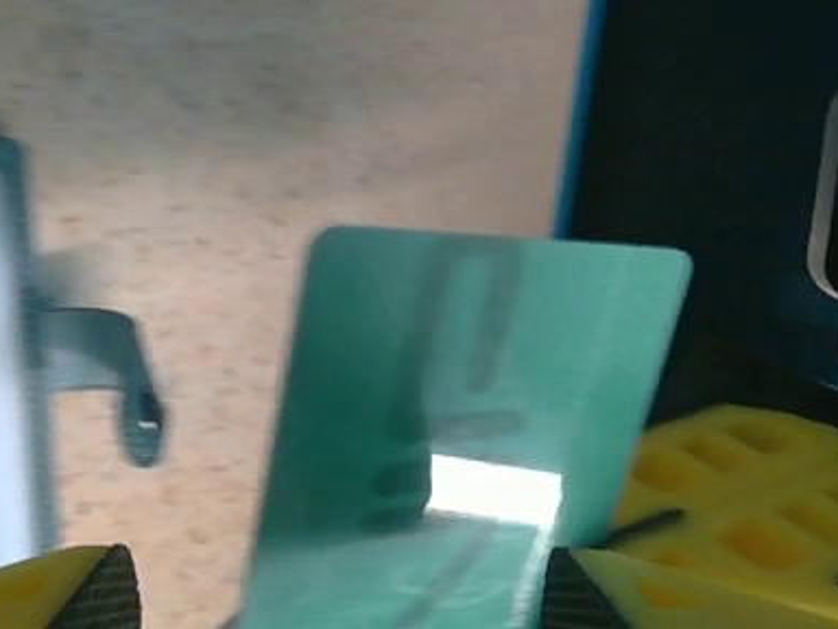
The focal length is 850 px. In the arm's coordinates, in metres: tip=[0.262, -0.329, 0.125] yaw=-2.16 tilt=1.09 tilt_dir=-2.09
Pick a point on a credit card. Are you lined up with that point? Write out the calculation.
Credit card: pixel (470, 389)
Going straight down, the gripper lands at: (250, 555)
Offset right in the picture ≈ 0.020 m
Offset up in the picture ≈ 0.017 m
Picture right, in the arm's axes = (cos(yaw), sin(yaw)) = (cos(-2.16), sin(-2.16)) = (-0.556, -0.831)
Picture up, in the arm's axes = (-sin(yaw), cos(yaw)) = (0.831, -0.556)
Move = offset right × picture right + offset up × picture up = 0.020 × (-0.556, -0.831) + 0.017 × (0.831, -0.556) = (0.003, -0.026) m
Goal = tip + move = (0.262, -0.329) + (0.003, -0.026) = (0.265, -0.355) m
Distance to move = √(0.003² + (-0.026)²) = 0.026 m
Lined up (within 0.02 m)? 0.026 ≥ 0.02, so no
